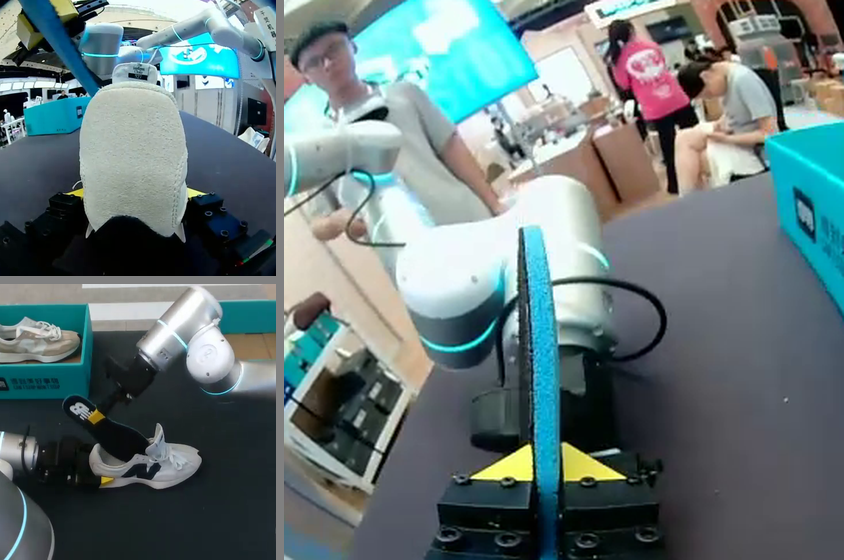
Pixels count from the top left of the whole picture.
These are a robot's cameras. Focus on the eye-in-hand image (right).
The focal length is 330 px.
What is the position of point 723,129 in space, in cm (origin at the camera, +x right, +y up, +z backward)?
(81.5, 79.8, -142.5)

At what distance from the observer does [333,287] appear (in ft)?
7.705

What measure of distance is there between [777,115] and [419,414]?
1851 millimetres

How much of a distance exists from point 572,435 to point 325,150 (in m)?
0.515

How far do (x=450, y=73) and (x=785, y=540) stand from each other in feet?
4.911

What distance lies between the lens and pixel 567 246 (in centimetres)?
28.0

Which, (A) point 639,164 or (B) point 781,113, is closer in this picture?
(B) point 781,113

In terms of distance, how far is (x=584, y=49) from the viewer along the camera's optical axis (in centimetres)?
493.4

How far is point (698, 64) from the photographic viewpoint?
123.1 centimetres

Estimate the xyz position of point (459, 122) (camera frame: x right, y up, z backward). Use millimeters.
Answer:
(-406, 647, -1162)

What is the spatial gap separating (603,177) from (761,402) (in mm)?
2747

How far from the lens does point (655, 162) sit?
3.245m

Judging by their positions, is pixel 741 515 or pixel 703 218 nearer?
pixel 741 515

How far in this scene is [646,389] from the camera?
0.321m

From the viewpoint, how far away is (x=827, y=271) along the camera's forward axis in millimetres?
280

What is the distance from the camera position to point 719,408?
26.1cm

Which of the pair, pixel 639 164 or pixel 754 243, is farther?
pixel 639 164

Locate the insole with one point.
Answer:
[532,333]
